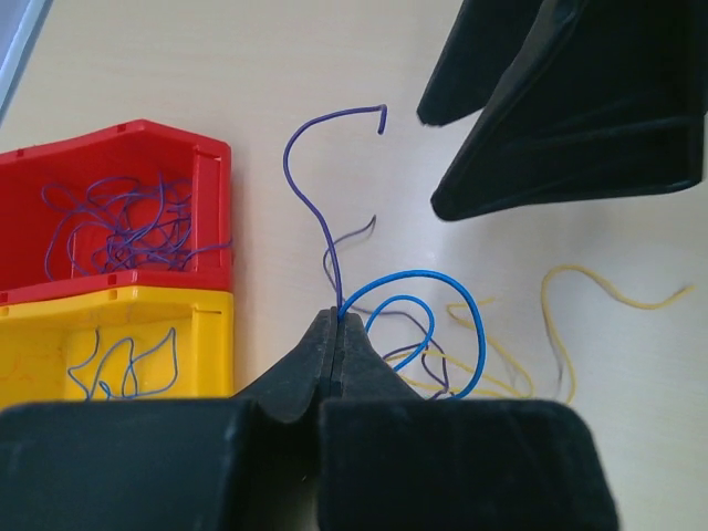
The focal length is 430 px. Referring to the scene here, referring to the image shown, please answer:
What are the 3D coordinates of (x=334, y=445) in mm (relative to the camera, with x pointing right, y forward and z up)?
(-2, 32, -13)

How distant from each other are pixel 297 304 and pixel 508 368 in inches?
6.32

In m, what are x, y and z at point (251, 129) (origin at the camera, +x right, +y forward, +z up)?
(-0.093, 0.378, 0.124)

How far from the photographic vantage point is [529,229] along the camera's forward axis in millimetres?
310

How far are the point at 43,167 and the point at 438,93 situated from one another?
31.1cm

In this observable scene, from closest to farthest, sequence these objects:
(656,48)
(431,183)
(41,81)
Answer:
(656,48) → (431,183) → (41,81)

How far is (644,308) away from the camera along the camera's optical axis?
0.283 metres

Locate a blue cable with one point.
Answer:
(443,277)

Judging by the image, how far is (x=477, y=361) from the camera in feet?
0.980

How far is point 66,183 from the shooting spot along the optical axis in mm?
354

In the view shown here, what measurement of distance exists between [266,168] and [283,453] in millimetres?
344

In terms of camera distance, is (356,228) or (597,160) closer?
(597,160)

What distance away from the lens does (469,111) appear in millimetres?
201

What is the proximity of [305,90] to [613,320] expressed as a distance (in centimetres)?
30.1

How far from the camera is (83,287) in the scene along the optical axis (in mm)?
284

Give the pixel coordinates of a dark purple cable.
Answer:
(318, 214)

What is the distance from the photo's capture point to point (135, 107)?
0.412m

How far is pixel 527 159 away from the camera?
13.5 cm

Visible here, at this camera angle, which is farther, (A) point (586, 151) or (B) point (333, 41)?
(B) point (333, 41)
